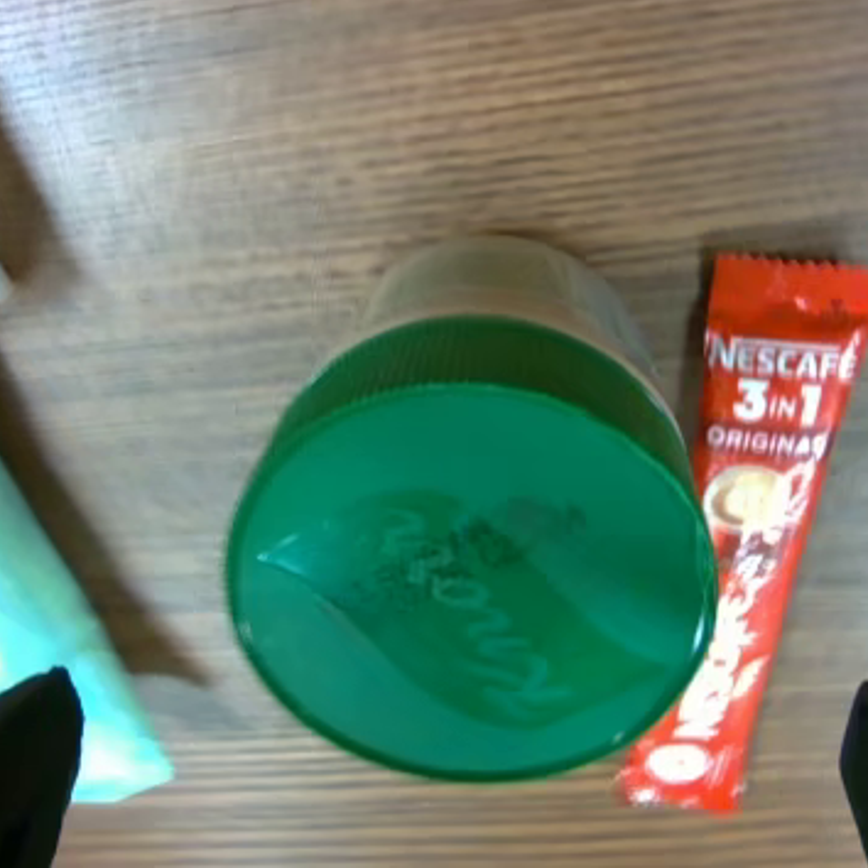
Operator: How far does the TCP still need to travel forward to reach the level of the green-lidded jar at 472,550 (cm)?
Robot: 1.2 centimetres
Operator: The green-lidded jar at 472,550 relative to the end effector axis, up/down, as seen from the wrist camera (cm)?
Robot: 1.6 centimetres up
